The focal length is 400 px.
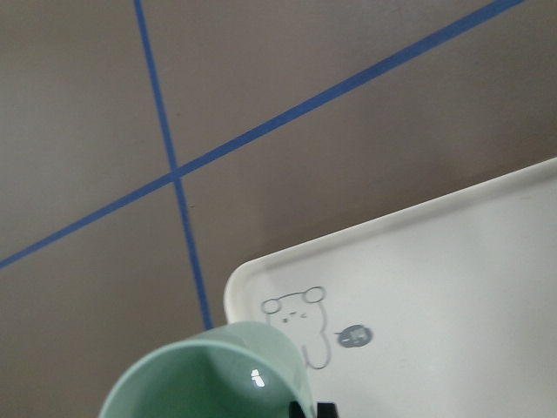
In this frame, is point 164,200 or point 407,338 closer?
point 407,338

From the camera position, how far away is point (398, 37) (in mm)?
304

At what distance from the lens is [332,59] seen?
32.5 centimetres

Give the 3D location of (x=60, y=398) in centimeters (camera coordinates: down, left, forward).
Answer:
(20.7, 23.7, 43.4)

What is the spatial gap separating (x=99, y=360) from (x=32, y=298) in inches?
4.90

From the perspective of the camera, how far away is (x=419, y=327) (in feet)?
0.93

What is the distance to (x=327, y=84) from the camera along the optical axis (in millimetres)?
325

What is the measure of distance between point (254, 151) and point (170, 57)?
14.0cm

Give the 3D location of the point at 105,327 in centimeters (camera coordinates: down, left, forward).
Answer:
(12.4, 17.8, 41.3)

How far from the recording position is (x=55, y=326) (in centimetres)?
44.5

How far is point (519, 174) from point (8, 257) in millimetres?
542

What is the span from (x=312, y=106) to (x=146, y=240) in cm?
20.7

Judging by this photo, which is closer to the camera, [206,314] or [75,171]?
[206,314]

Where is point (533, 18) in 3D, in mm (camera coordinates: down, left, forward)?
(-126, -170, 266)

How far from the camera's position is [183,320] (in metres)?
0.37

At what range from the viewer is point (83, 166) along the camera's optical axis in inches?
17.35

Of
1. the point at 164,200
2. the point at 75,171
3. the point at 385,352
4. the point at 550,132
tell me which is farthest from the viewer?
the point at 75,171

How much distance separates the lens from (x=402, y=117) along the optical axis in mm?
299

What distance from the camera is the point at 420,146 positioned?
0.29 metres

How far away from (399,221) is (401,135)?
6.4 cm

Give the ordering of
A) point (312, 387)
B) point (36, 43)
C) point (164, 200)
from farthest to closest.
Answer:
point (36, 43), point (164, 200), point (312, 387)

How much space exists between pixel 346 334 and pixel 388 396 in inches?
2.00

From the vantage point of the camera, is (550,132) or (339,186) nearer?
(550,132)
